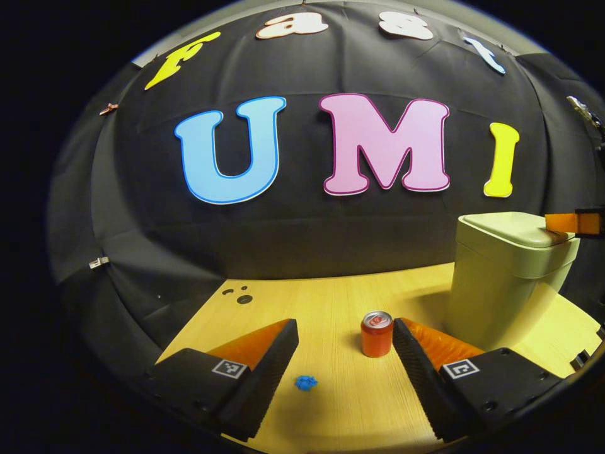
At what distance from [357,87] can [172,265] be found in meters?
0.875

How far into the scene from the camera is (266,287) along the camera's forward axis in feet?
2.185

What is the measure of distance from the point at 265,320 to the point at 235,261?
0.254 m

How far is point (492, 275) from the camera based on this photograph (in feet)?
0.580

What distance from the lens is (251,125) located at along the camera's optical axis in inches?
18.17

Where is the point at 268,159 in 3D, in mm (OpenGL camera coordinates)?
(-94, 198, -495)

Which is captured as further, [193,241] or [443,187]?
[193,241]

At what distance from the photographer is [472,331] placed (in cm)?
21.3

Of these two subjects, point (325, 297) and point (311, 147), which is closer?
point (311, 147)

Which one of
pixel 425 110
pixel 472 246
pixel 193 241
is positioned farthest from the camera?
pixel 193 241

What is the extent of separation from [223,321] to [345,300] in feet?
1.190

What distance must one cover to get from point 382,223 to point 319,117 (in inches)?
14.80

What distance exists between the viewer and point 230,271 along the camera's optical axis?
680mm

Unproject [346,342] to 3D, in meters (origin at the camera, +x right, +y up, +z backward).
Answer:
(0.085, -0.290, -0.368)

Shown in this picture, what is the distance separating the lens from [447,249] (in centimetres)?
53.8

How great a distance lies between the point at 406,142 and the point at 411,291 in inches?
19.20

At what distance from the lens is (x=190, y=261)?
0.658m

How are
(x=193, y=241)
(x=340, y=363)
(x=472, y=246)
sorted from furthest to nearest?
(x=193, y=241) → (x=340, y=363) → (x=472, y=246)

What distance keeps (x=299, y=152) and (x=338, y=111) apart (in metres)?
0.160

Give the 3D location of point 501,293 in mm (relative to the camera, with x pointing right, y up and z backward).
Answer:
(258, -103, -154)

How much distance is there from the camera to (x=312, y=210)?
1.794 feet

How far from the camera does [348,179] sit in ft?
1.640

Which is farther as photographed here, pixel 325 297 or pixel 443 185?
pixel 325 297
